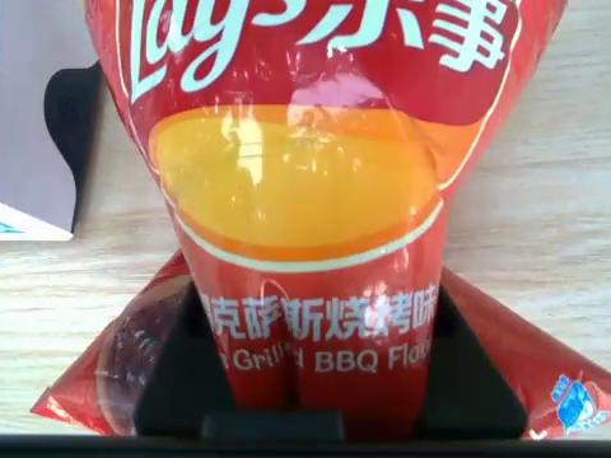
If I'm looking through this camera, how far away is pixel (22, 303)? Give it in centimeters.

16.5 cm or so.

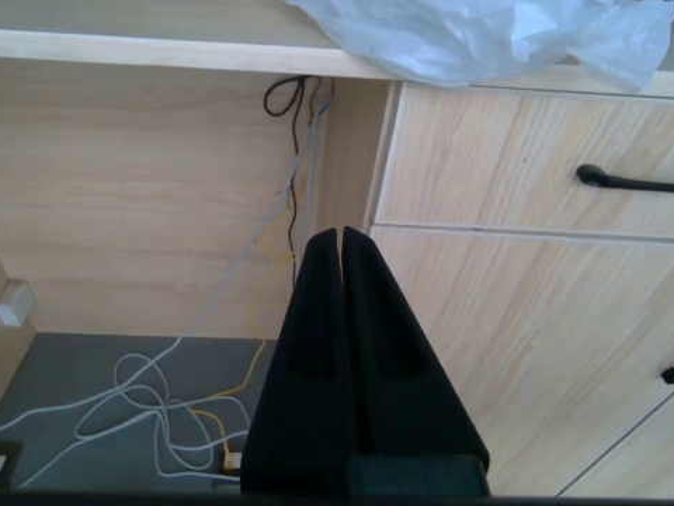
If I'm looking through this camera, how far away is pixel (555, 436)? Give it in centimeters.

70.2 cm or so.

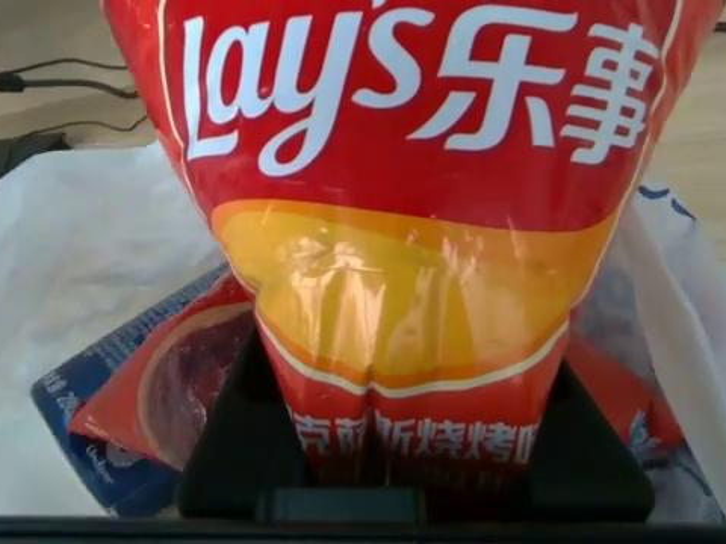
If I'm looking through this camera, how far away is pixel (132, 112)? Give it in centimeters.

44.4 cm or so.

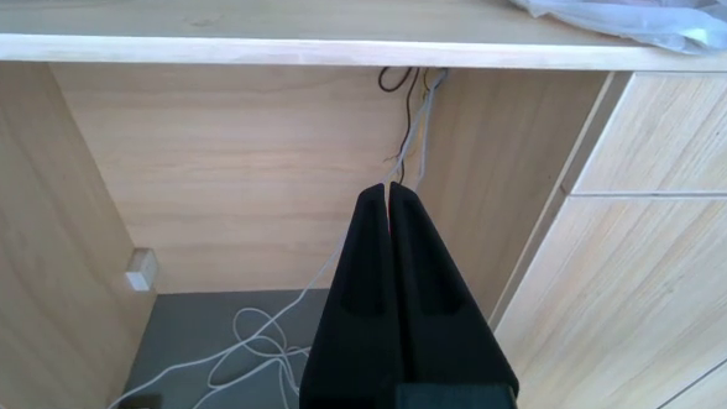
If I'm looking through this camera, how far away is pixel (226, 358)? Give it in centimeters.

105.5 cm or so.

